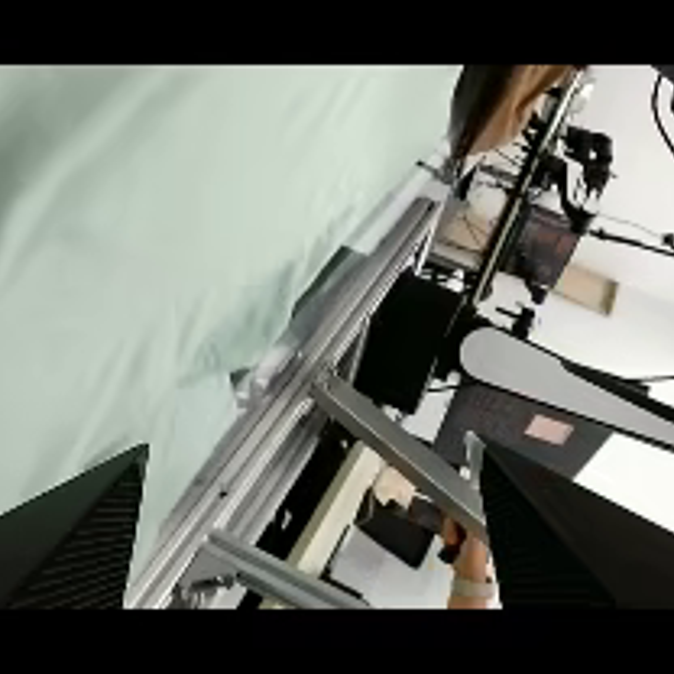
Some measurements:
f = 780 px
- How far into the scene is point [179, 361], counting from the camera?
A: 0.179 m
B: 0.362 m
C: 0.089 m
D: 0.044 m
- B
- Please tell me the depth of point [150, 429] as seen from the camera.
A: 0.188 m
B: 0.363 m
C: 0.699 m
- B
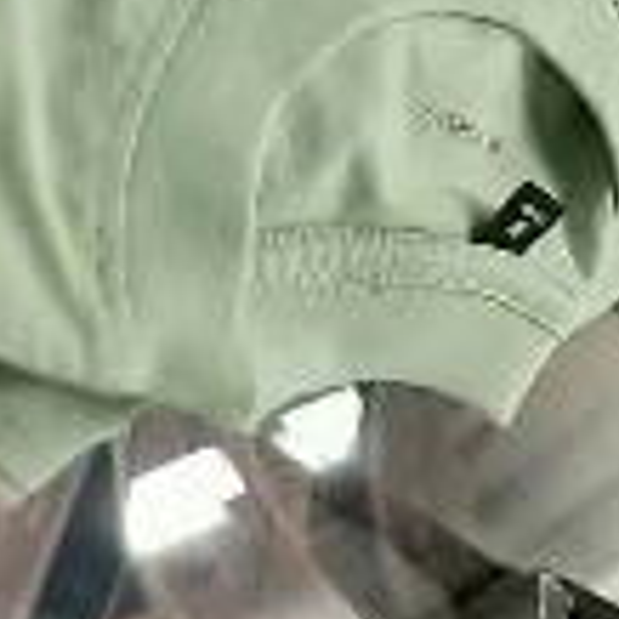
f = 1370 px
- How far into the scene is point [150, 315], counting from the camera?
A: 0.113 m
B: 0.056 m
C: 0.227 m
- C
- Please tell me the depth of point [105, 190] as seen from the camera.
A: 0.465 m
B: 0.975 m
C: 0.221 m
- C
